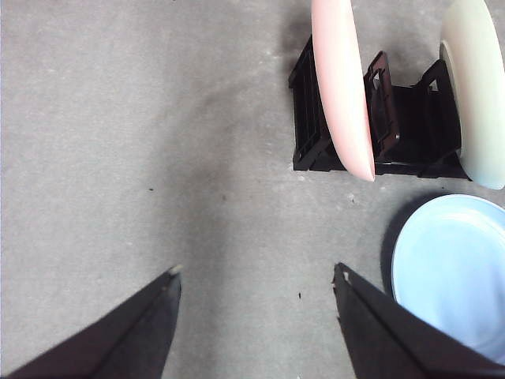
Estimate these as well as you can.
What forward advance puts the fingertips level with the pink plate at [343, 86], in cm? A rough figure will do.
The pink plate at [343, 86]: 18 cm.
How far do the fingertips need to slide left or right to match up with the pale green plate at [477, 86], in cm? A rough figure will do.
Should be 18 cm to the right.
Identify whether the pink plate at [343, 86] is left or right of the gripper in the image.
Hmm, right.
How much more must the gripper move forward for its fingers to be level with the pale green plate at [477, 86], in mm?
The pale green plate at [477, 86] is 205 mm ahead.
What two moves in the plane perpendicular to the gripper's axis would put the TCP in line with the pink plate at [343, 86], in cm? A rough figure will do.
To line the gripper up with the pink plate at [343, 86] in its own frame, it should move 6 cm to the right and 5 cm up.
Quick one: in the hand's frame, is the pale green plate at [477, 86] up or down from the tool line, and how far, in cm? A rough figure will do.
The gripper's vertical error to the pale green plate at [477, 86], expressed in its own frame, is 5 cm up.
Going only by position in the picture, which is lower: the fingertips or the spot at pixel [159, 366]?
The spot at pixel [159, 366] is lower in the picture.
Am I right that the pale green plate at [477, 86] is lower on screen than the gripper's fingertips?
No.
